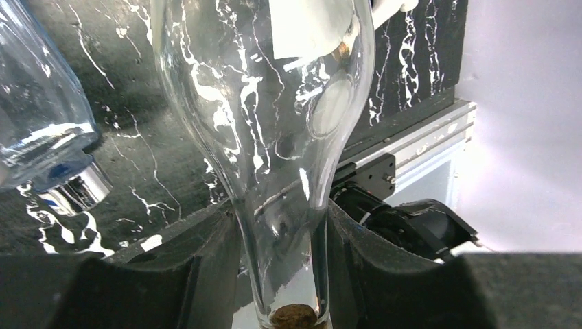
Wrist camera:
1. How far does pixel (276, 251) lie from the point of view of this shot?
103 mm
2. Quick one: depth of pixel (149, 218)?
263 mm
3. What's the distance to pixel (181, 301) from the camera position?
64 mm
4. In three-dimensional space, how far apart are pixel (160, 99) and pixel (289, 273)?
186 mm
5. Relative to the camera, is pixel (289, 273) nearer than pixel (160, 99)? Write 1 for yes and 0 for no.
1
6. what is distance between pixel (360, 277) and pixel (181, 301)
42 mm
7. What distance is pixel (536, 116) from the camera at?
409 mm
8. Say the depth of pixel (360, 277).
73 mm
